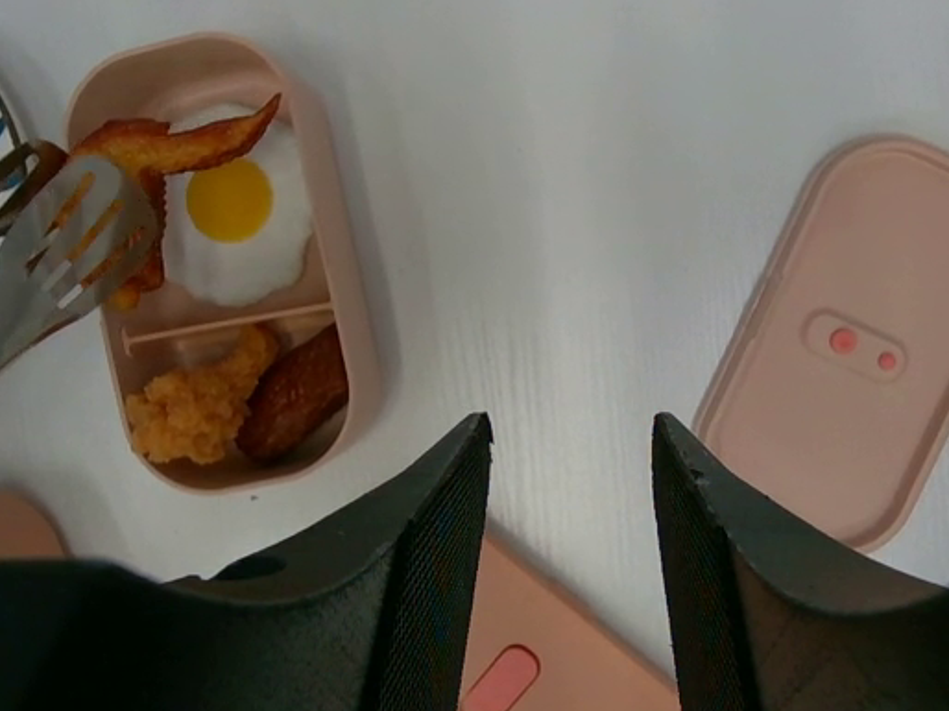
How far forward until the jaws are level with the brown sausage? Use a full sentence.
=> The approach depth from the fingertips to the brown sausage is about 4.0 in.
How far forward until the jaws are level with the fried egg? Use a full sentence.
=> The approach depth from the fingertips to the fried egg is about 6.6 in.
left or right of the jaws: the brown sausage
Use a full sentence.
=> In the photo, the brown sausage is found to the left of the gripper.
What side-to-side motion aligns the claw with the fried egg? Use a full sentence.
=> The left-right offset of the fried egg with respect to the end effector is 6.0 in left.
